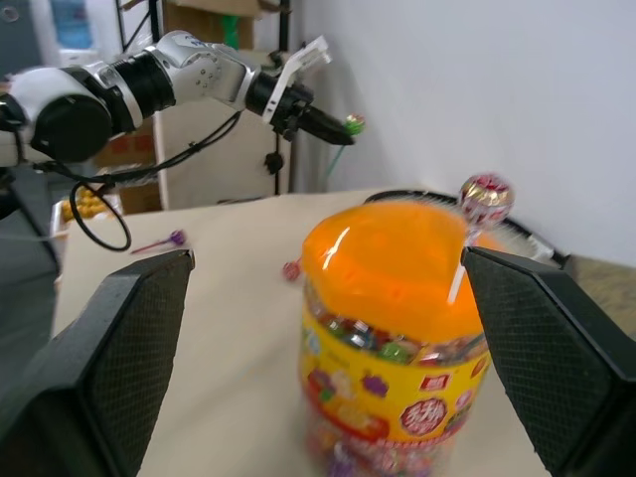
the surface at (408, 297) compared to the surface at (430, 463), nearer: surface at (408, 297)
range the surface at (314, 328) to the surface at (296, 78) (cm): 28.2
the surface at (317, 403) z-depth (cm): 29.2
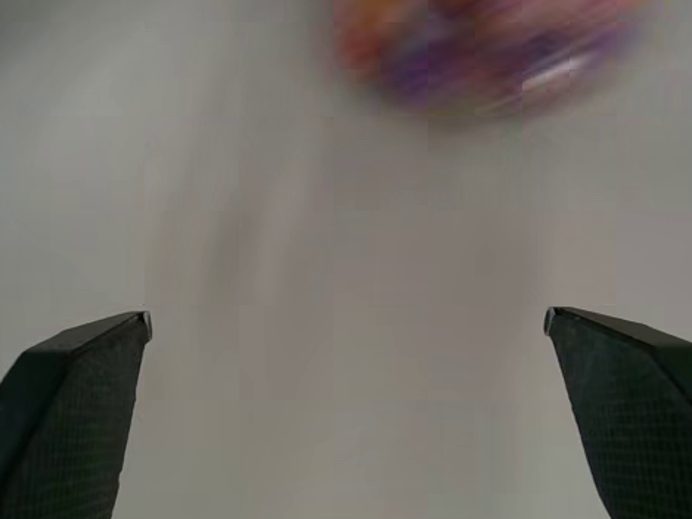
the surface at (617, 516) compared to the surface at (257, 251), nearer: surface at (617, 516)
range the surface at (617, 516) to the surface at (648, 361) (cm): 2.3
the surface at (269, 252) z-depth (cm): 20.3
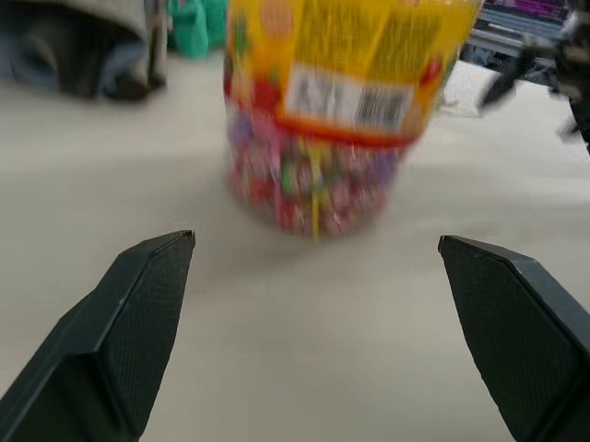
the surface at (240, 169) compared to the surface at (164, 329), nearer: surface at (164, 329)
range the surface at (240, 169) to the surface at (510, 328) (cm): 19.1
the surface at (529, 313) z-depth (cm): 6.5
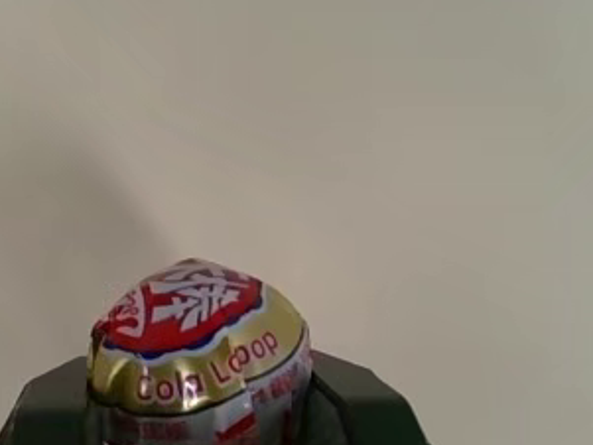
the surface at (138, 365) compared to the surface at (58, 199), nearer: surface at (138, 365)
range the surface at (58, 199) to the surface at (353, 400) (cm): 6.4
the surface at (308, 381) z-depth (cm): 8.7
